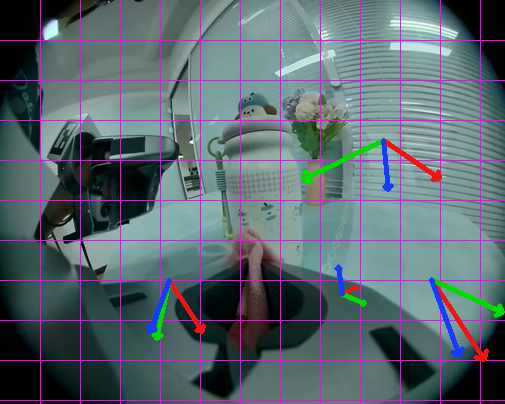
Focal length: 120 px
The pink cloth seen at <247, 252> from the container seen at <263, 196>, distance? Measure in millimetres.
56
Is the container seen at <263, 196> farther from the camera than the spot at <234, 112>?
no
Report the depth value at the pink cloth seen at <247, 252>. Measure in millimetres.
105
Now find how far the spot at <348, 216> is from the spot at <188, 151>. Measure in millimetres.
2154
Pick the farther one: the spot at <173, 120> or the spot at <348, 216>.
spot at <173, 120>
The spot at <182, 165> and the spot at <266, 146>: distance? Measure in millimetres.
2056
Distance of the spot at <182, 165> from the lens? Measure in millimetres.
1694
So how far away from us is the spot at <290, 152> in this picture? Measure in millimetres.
93
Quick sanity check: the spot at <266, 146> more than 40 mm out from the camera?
yes
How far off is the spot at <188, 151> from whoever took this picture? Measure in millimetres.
1715
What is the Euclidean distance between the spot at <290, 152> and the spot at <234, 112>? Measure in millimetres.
678
